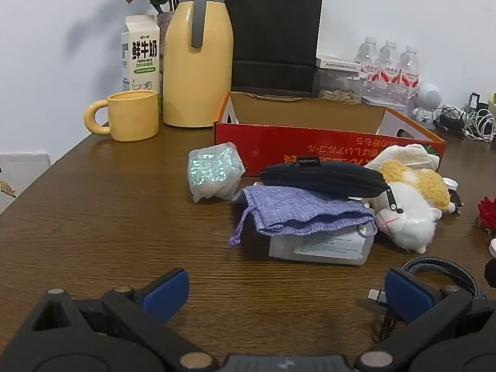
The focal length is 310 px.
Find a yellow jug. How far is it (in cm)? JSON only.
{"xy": [198, 39], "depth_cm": 46.8}
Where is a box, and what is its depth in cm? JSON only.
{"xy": [269, 130], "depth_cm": 36.5}
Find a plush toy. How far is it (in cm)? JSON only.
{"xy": [412, 228], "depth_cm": 26.3}
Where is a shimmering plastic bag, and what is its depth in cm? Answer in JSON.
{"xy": [217, 169], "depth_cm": 30.6}
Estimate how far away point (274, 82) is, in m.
0.676
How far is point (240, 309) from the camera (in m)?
0.207
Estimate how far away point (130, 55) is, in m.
0.538
